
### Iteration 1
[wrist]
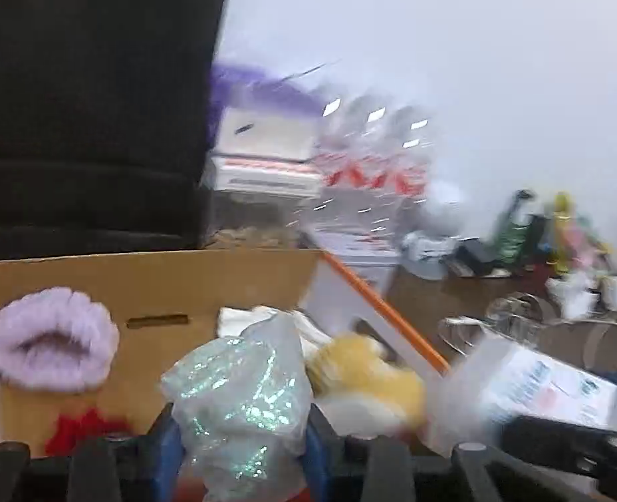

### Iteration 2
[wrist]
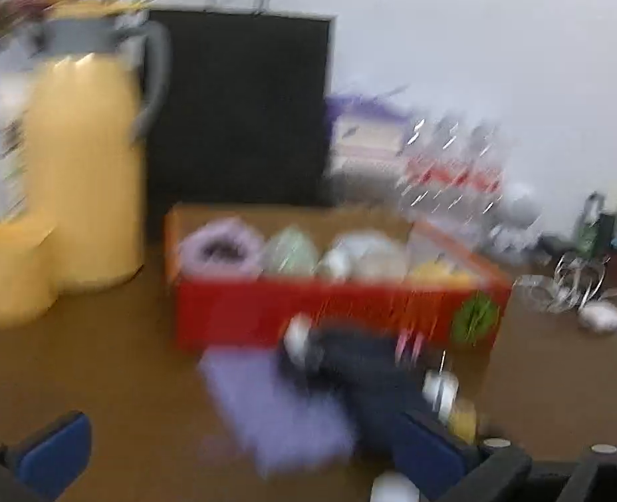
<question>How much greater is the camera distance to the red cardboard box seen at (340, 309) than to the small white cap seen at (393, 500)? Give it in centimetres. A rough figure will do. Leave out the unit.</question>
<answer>15</answer>
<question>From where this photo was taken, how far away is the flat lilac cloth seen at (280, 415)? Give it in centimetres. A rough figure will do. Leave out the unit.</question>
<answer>34</answer>
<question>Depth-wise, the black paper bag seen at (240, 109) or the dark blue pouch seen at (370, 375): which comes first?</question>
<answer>dark blue pouch</answer>
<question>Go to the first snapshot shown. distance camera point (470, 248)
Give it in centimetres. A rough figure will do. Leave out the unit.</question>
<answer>71</answer>
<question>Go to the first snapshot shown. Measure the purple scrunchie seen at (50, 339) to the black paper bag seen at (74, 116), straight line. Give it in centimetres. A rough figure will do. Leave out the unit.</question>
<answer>18</answer>
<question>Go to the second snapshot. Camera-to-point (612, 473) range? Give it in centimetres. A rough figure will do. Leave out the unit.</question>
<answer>8</answer>
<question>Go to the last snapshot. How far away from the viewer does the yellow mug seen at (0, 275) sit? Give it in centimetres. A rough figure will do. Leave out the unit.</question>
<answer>39</answer>
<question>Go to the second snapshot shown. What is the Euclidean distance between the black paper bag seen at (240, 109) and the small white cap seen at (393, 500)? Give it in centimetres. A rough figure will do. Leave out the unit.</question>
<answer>50</answer>
